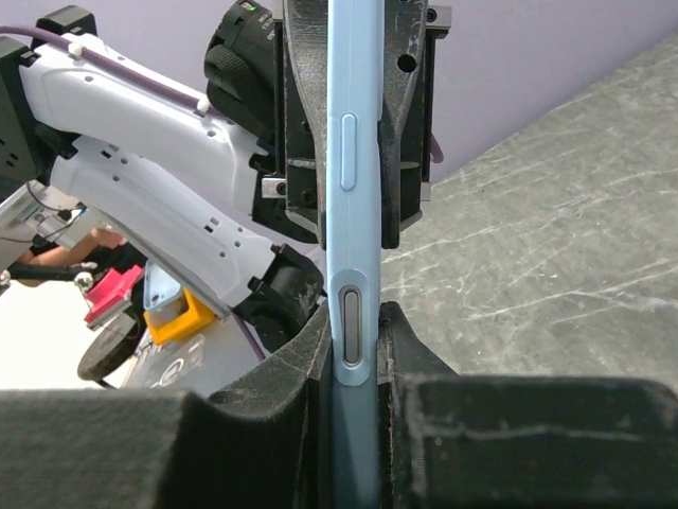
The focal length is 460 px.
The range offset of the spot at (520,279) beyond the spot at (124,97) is 105 mm.
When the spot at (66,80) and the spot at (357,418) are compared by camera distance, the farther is the spot at (66,80).
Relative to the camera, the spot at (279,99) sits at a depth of 219 mm.
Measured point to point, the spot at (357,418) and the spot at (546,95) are 676 mm apart.
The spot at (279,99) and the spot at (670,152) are 420 mm apart.
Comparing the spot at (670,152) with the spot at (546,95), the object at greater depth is the spot at (546,95).
